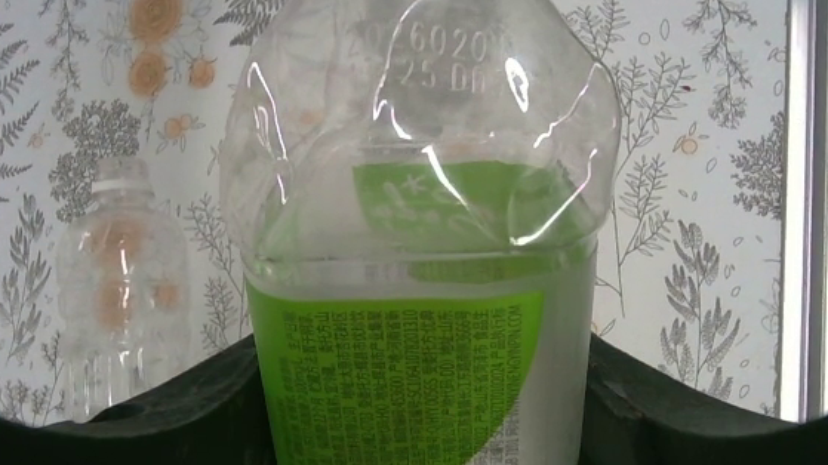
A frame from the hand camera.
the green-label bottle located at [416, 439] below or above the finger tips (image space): below
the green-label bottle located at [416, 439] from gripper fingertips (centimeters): 7.0
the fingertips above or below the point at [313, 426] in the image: above
